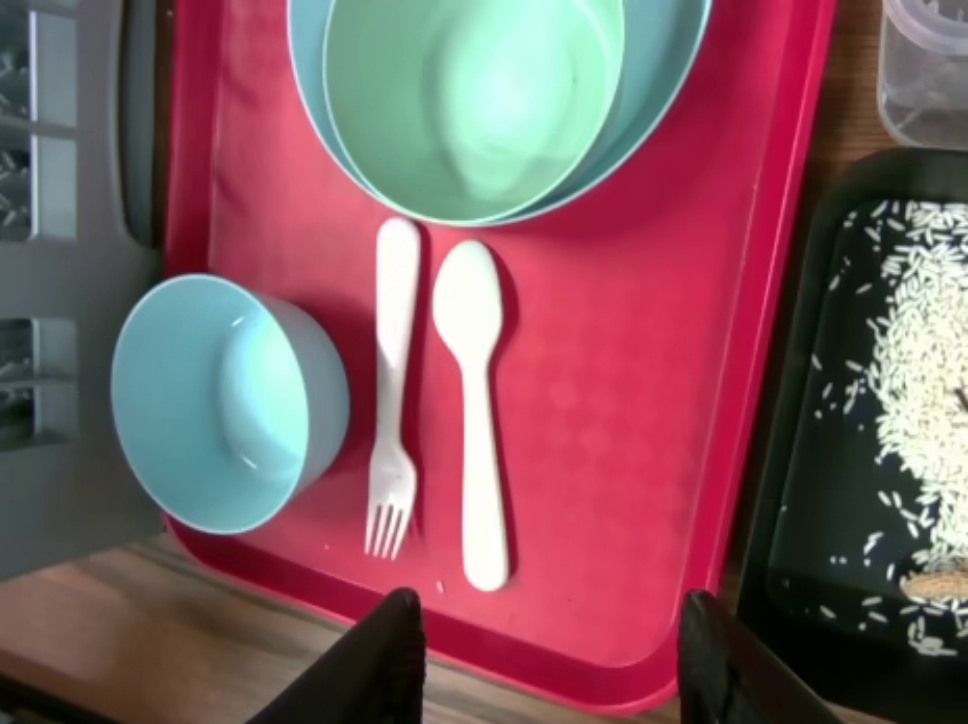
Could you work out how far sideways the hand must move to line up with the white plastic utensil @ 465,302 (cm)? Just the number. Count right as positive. -3.8
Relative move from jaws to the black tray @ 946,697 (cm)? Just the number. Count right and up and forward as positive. 14.2, -13.5, 10.0
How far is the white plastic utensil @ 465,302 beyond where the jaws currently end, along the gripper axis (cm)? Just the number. 21.1
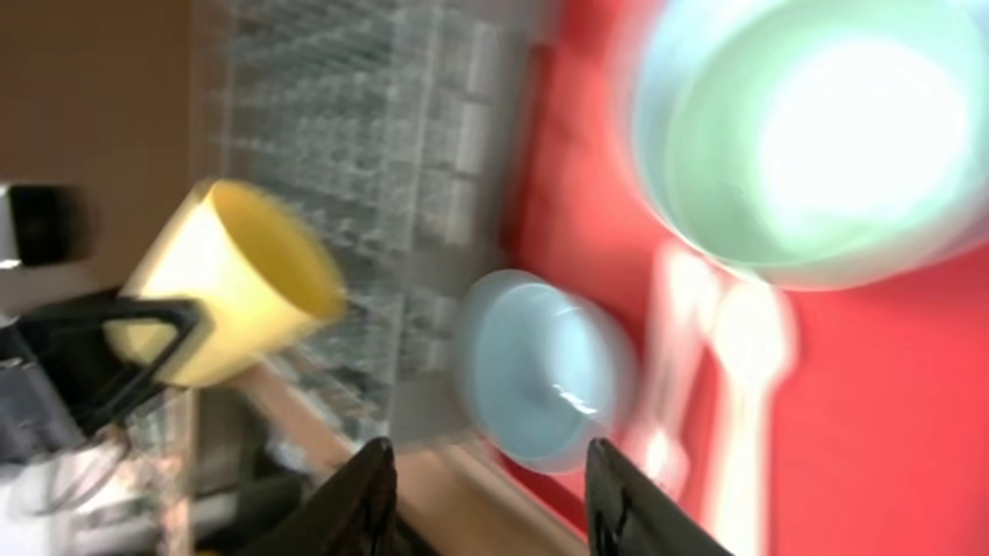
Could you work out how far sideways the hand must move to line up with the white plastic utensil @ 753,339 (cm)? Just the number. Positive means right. 13.1
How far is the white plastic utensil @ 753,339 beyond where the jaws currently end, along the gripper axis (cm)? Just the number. 14.4
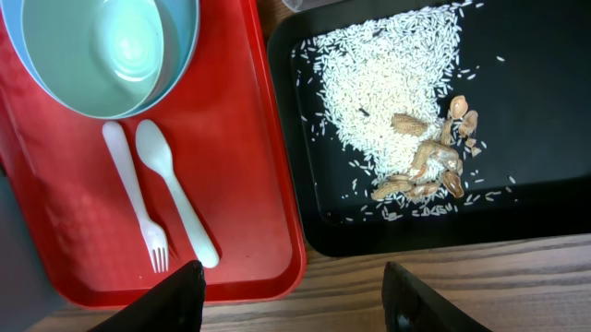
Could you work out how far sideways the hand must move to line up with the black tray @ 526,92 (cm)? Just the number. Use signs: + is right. 17.5
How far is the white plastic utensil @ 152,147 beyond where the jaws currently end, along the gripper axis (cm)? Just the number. 19.0
